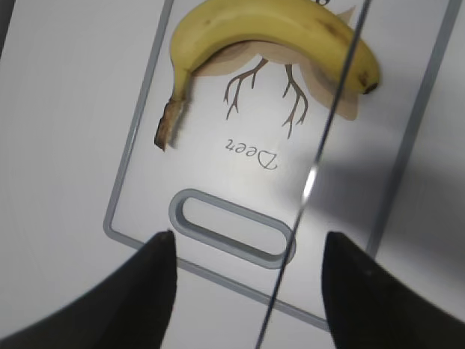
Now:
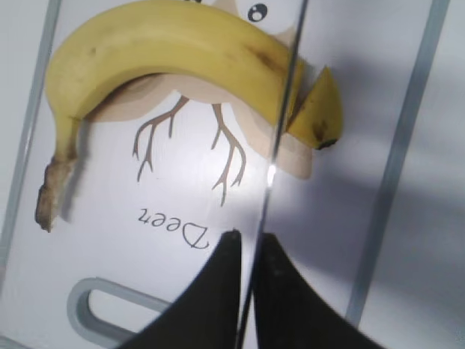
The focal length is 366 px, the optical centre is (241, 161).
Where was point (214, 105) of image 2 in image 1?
[286, 65]
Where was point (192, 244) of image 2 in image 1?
[265, 166]
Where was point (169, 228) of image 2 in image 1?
[248, 154]
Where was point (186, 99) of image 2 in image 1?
[266, 60]
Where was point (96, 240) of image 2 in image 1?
[194, 161]
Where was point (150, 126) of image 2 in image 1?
[238, 80]
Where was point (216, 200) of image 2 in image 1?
[284, 134]
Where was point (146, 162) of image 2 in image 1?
[233, 106]
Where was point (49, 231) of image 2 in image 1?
[163, 150]
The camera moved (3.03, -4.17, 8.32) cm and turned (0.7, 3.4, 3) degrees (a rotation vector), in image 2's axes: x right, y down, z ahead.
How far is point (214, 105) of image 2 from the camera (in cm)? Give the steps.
In image 1: (286, 65)
Lens distortion: small
Without the rotation = (286, 65) rotated by (-0.7, -3.4, -3) degrees = (259, 69)
Parallax in x = 259 - 214 = 45 px
Pixels from centre = 259 - 241 = 18 px
Depth = (focal length * move right - pixels from centre * move ahead) / parallax = (366 * 3.03 - 18 * 8.32) / 45 = (1108.98 - 149.76) / 45 = 959.22 / 45 = 21.3 cm
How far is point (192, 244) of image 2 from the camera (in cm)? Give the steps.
In image 1: (265, 166)
Lens distortion: small
Without the rotation = (265, 166) rotated by (-0.7, -3.4, -3) degrees = (244, 170)
Parallax in y = 170 - 244 = -74 px
Pixels from centre = 170 - 161 = 9 px
Depth = (focal length * move down - pixels from centre * move ahead) / parallax = (366 * (-4.17) - 9 * 8.32) / (-74) = (-1526.22 - 74.88) / (-74) = -1601.1 / (-74) = 21.6 cm
